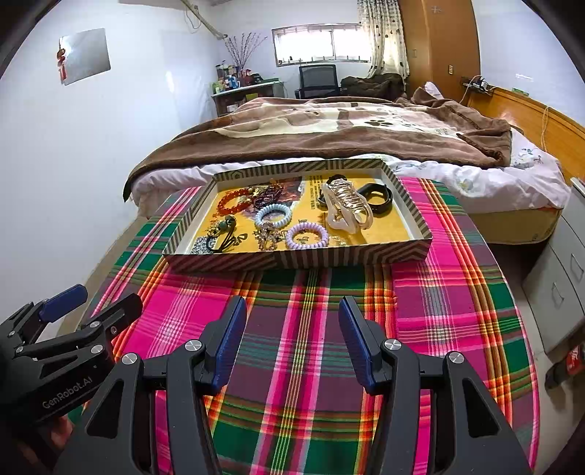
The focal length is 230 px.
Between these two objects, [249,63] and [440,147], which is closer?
[440,147]

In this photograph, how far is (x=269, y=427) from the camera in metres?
0.132

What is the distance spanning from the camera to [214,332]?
0.085m

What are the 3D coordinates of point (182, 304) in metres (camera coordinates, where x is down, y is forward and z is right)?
(0.069, 0.232, -0.125)

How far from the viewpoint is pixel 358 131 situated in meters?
0.769

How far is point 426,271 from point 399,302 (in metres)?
0.058

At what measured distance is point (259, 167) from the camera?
405mm

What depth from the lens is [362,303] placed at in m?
0.209

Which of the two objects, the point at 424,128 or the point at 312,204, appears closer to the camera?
the point at 312,204

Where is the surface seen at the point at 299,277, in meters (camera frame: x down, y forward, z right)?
(0.035, 0.245, 0.010)

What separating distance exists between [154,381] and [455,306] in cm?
25.3

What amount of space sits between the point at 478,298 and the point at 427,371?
7.74 inches

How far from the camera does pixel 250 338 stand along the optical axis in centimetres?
19.6

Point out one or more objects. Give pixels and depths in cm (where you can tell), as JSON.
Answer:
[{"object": "striped shallow box", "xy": [293, 258], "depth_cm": 23.5}, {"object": "red bead bracelet", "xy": [234, 203]}, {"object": "purple coil tie", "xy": [307, 236]}, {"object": "blue coil hair tie", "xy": [273, 216]}]

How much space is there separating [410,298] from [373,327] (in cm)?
14.4

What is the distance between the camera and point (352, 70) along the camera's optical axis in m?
1.948

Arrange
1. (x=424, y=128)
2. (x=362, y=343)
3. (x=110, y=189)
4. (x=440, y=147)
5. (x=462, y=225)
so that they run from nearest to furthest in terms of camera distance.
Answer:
(x=362, y=343) → (x=462, y=225) → (x=440, y=147) → (x=424, y=128) → (x=110, y=189)

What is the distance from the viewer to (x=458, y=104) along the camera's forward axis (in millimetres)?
1014
